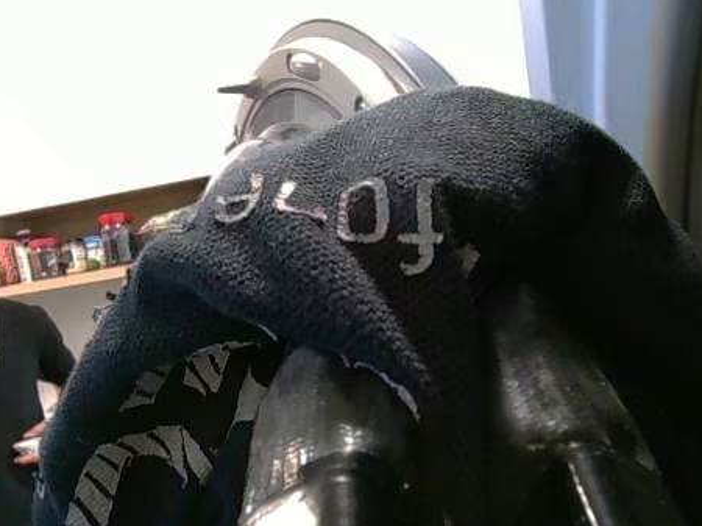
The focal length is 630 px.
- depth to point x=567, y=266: 3.0 in
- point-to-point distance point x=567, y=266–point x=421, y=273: 1.0 in
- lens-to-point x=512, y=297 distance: 2.8 in
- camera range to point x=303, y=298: 2.4 in
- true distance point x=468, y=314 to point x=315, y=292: 0.6 in
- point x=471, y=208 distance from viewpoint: 2.6 in
